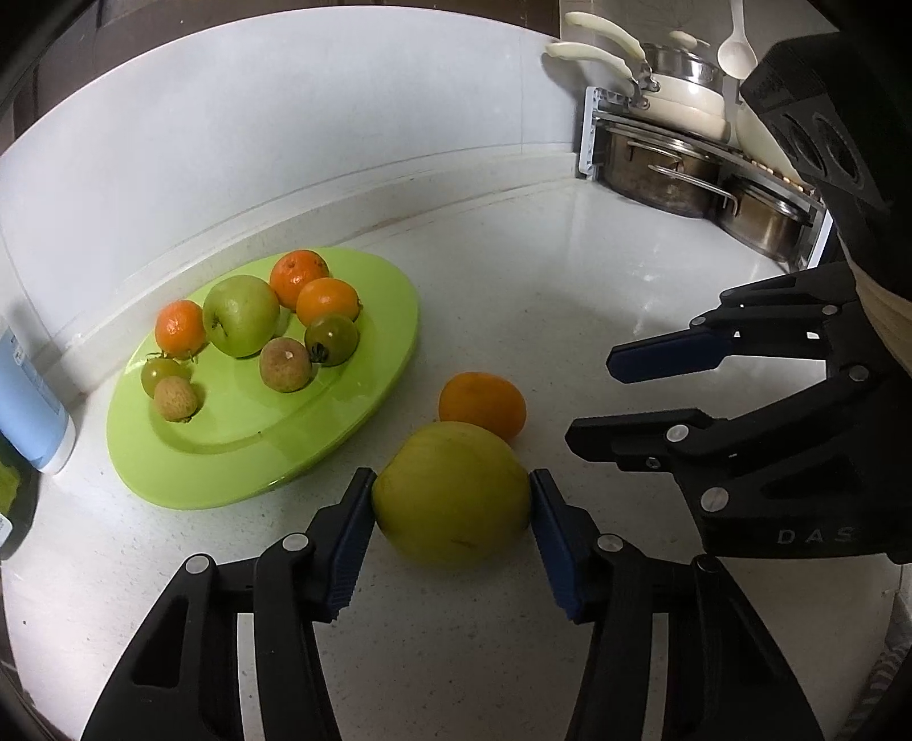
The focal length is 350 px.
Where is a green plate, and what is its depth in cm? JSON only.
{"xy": [251, 436], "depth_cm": 15.2}
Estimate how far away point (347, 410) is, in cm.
14.7
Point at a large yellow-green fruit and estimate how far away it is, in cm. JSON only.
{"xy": [451, 500], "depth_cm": 9.0}
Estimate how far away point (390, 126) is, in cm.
27.7
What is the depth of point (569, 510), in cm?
9.0
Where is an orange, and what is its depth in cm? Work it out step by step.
Position in the image: (483, 399)
Endpoints: (442, 390), (526, 416)
Span in pixels = √((526 - 442)² + (416 - 390)²) = 88 px
Physical span ≈ 3.6 cm
Depth = focal length × physical span / span in pixels = 350 × 3.6 / 88 = 14.3 cm
